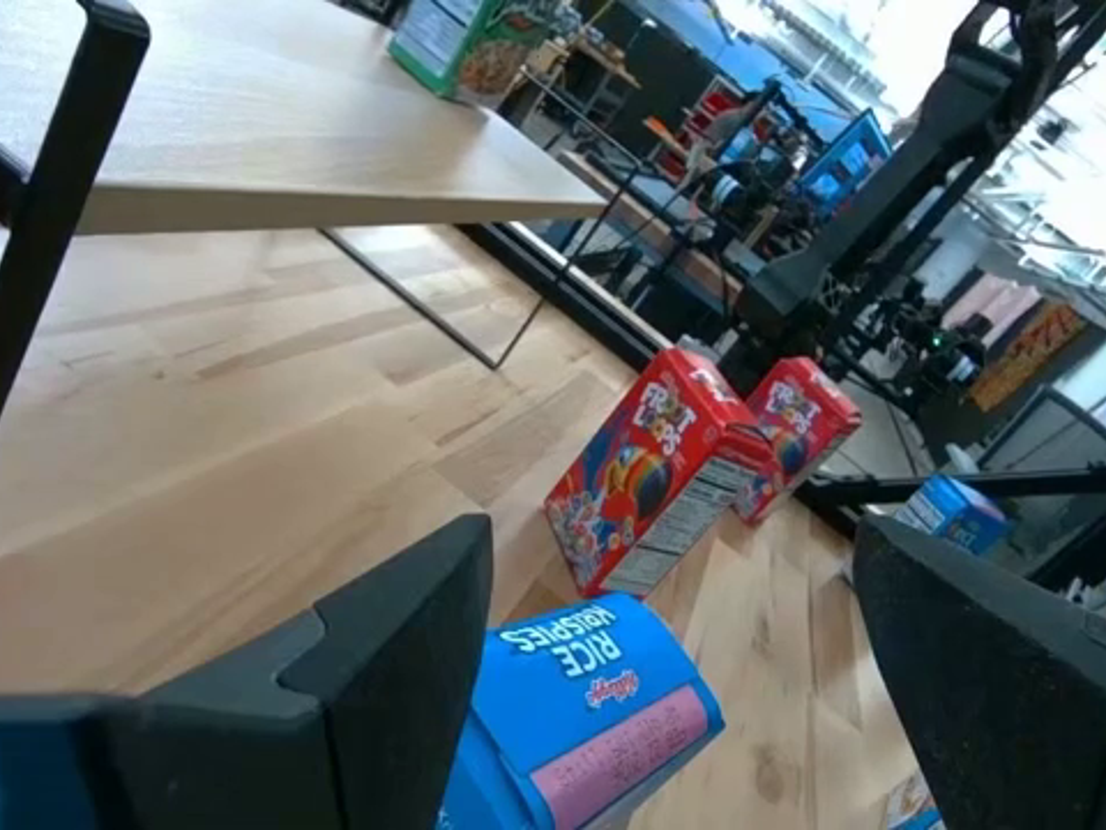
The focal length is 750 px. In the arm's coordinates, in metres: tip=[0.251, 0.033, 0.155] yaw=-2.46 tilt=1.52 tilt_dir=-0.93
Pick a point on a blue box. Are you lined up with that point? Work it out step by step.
Blue box: pixel (591, 690)
Going straight down, the gripper lands at: (516, 746)
Offset right in the image ≈ 0.013 m
Offset up in the image ≈ 0.019 m
Image right, in the arm's axes = (cos(yaw), sin(yaw)) = (cos(-2.46), sin(-2.46)) = (-0.777, -0.630)
Image up, in the arm's axes = (-sin(yaw), cos(yaw)) = (0.630, -0.777)
Move = offset right × image right + offset up × image up = 0.013 × (-0.777, -0.630) + 0.019 × (0.630, -0.777) = (0.002, -0.023) m
Target = tip + move = (0.251, 0.033) + (0.002, -0.023) = (0.253, 0.010) m
Length of the move = √(0.002² + (-0.023)²) = 0.023 m
Lined up (within 0.02 m)? 0.023 ≥ 0.02, so no
